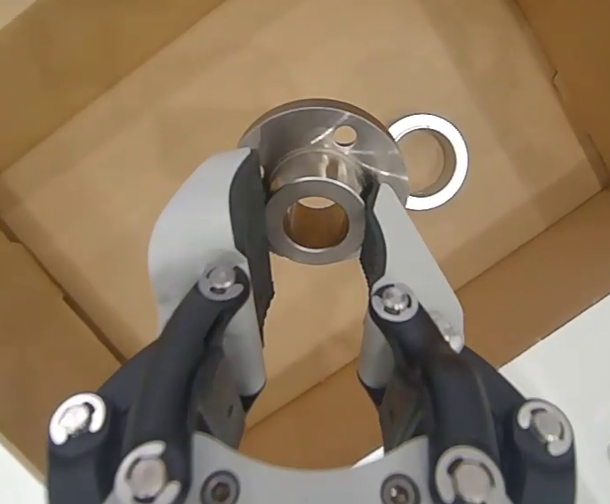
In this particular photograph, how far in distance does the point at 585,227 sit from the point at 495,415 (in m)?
0.187

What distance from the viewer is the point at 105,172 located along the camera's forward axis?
0.730ft

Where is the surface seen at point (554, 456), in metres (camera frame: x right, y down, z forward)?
(0.042, 0.034, 0.073)

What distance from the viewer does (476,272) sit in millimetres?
246

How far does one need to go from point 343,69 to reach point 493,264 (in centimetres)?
13.9

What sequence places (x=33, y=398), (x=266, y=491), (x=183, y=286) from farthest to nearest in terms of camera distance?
(x=33, y=398), (x=183, y=286), (x=266, y=491)

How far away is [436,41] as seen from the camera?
20.7 cm

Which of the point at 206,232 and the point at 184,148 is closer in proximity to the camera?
the point at 206,232

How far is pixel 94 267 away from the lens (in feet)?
0.779

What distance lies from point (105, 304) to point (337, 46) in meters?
0.190

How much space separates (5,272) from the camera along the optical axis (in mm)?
216

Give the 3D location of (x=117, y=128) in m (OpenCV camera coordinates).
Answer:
(-0.098, -0.064, 0.216)

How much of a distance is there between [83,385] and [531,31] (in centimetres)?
29.5

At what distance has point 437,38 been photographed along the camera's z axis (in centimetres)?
20.7

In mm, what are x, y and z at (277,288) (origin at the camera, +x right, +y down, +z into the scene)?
(-15, 20, 244)

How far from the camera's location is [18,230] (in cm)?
23.0

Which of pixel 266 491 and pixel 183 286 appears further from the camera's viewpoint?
pixel 183 286

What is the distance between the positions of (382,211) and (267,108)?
0.130m

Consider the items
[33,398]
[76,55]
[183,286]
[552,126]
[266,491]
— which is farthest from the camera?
[552,126]

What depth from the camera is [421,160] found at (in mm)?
225

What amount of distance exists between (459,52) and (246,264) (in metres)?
0.187

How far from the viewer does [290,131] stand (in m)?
0.117
